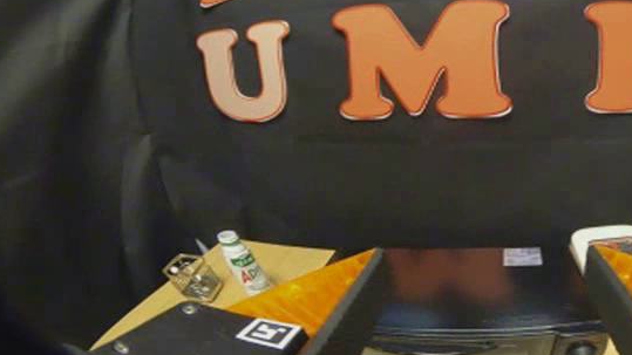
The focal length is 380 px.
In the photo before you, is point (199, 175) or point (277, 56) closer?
point (277, 56)

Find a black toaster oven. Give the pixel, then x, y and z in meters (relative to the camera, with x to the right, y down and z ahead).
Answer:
(476,306), at (0.189, 0.200, 0.445)

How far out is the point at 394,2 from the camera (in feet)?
2.462

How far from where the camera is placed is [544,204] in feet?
2.503

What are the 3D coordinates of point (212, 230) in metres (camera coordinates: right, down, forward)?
(-0.372, 0.210, 1.291)

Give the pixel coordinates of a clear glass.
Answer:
(192, 277)

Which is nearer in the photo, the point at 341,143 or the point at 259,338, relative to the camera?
the point at 259,338

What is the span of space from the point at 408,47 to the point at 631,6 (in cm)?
50.7

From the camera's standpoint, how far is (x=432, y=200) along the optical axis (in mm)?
885

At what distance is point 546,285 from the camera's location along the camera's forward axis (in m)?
0.438

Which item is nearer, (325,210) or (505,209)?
(505,209)

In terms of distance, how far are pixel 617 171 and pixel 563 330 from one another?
0.546 m

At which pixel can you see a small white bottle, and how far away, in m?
(239,261), 0.753 m

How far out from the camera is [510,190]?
0.787 metres

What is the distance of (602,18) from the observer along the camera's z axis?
1.803 ft

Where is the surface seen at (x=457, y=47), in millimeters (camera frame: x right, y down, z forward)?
(285, -314, 719)

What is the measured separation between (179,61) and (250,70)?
297 mm

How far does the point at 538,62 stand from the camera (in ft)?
2.146

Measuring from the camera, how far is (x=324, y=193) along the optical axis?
1.013 meters

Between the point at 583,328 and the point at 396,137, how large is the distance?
623 millimetres
